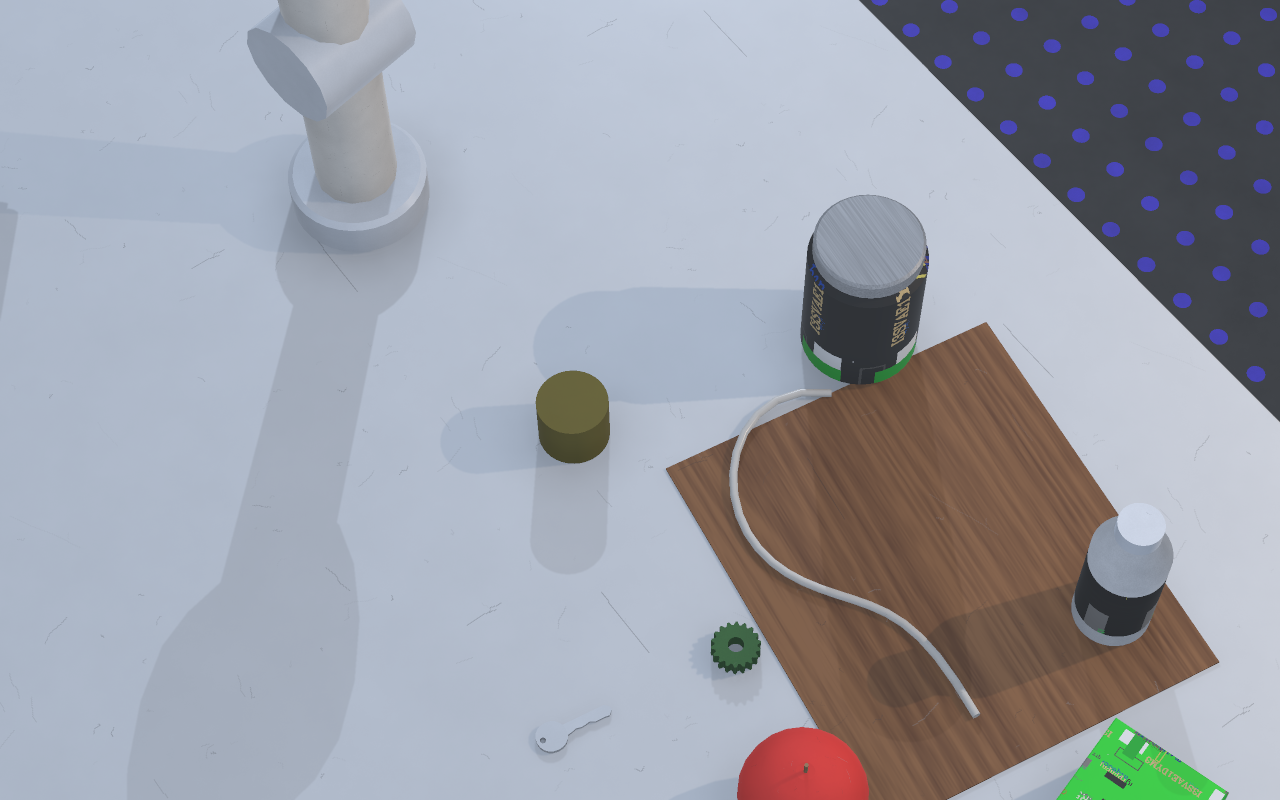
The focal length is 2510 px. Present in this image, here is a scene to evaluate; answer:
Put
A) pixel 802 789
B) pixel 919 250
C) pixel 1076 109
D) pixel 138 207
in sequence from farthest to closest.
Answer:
pixel 1076 109, pixel 138 207, pixel 919 250, pixel 802 789

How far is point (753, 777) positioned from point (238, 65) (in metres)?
0.708

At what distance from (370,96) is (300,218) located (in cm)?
14.7

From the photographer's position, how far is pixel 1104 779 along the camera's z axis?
1532 mm

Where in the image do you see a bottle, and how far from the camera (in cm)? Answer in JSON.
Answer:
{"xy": [1123, 576], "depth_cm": 156.9}

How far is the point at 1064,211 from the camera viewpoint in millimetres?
1821

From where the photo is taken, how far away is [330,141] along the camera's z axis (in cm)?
172.7

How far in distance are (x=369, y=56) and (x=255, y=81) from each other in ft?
0.859

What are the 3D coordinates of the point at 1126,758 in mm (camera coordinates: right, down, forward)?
(299, 220, 1539)

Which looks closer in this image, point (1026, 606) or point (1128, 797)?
point (1128, 797)

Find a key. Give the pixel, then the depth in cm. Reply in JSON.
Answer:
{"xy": [562, 732], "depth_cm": 161.9}

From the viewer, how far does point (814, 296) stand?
5.515 ft

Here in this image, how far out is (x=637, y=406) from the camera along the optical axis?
5.720 ft

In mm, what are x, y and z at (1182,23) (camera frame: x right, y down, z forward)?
(636, -441, 2937)

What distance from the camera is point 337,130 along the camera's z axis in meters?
1.712

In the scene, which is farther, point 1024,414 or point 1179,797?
point 1024,414

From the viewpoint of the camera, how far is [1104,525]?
1.588 m

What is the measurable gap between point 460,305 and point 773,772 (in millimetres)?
443

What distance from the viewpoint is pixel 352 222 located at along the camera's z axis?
1.781 metres
